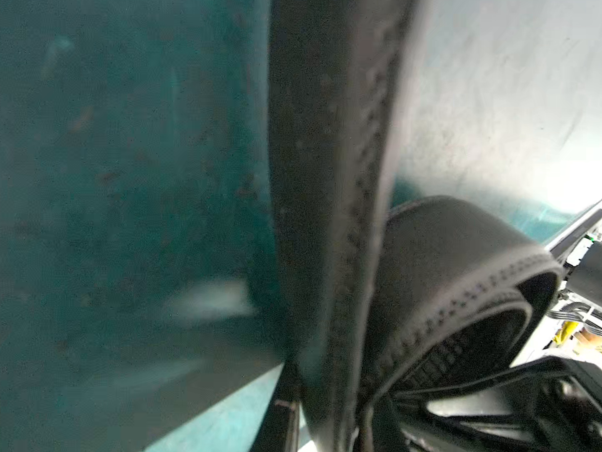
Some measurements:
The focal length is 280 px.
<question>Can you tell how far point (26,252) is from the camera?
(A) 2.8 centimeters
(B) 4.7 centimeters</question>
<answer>B</answer>
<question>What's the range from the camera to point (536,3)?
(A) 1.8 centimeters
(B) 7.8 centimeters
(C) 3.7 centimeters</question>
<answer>B</answer>
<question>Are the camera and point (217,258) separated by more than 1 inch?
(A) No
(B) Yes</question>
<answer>B</answer>
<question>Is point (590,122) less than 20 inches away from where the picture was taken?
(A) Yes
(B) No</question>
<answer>A</answer>
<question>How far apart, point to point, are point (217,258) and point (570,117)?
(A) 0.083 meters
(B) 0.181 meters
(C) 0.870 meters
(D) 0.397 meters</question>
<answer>B</answer>
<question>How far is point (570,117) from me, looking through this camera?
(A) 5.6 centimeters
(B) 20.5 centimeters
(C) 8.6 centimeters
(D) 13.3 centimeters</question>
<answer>D</answer>
